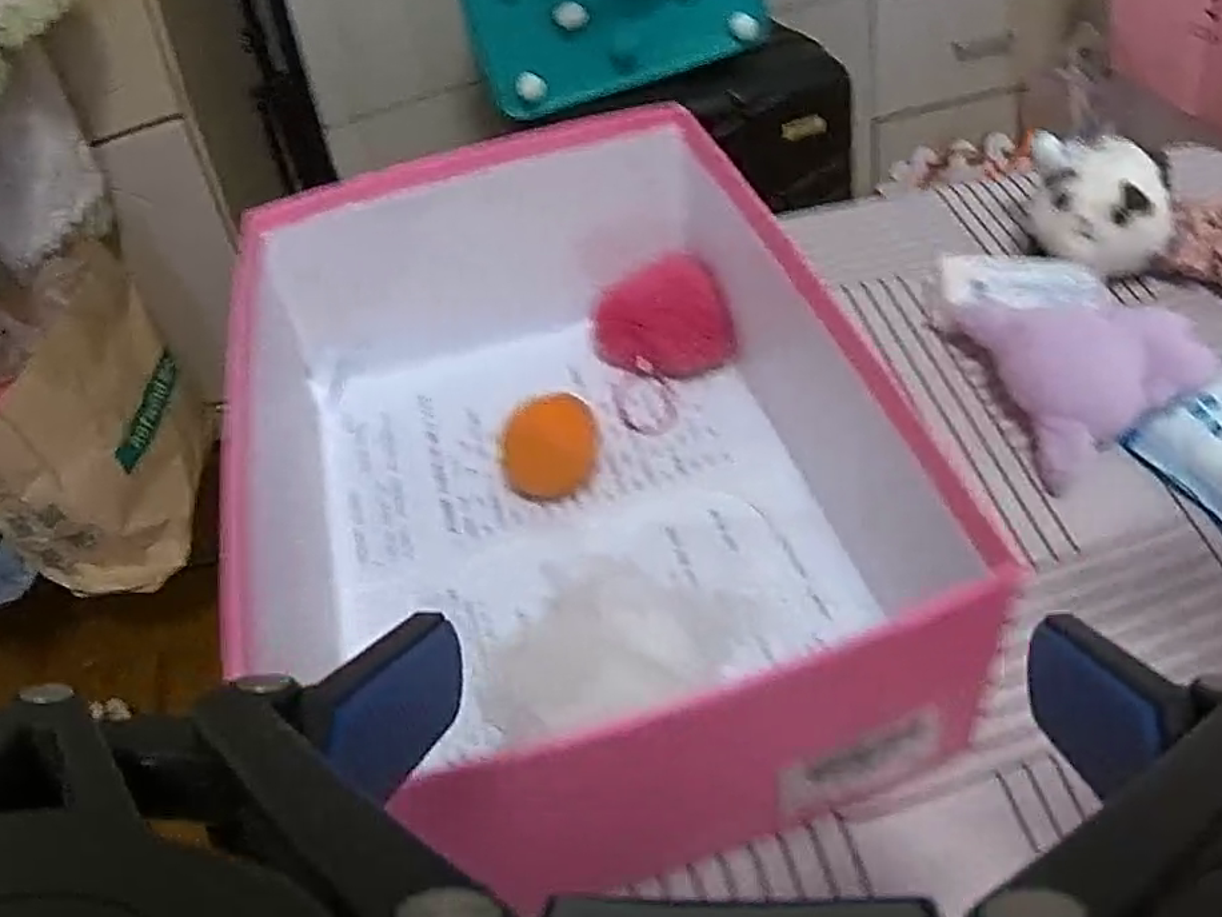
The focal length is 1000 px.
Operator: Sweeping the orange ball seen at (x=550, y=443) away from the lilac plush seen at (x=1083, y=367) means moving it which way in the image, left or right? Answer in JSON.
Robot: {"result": "left"}
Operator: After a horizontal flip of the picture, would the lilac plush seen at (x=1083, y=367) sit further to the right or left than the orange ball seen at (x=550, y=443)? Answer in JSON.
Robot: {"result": "left"}
